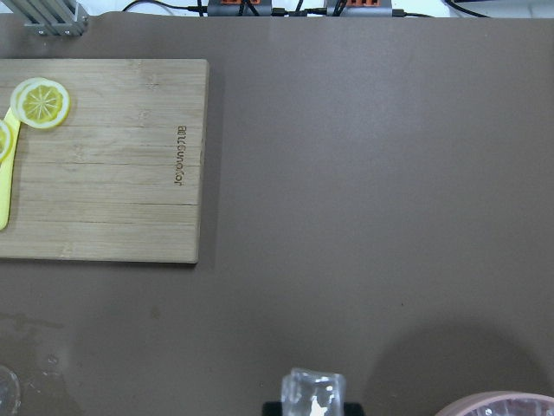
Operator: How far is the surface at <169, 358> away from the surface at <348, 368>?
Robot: Looks like 193 mm.
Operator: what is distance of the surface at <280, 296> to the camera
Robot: 440 mm or so.
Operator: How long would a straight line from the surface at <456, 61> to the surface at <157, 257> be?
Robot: Estimated: 415 mm.
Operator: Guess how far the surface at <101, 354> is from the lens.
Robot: The camera is 438 mm from the surface at <101, 354>.
